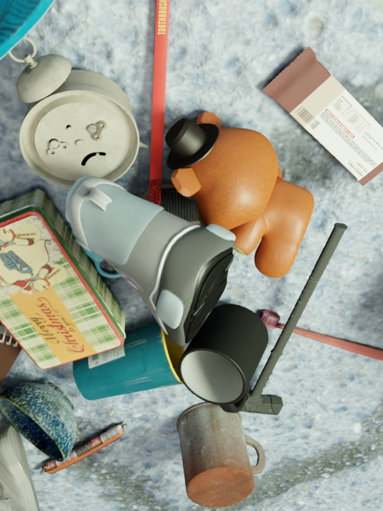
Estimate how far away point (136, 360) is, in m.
0.73
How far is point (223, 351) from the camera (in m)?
0.70
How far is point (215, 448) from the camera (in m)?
0.81
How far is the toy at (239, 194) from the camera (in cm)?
60.9
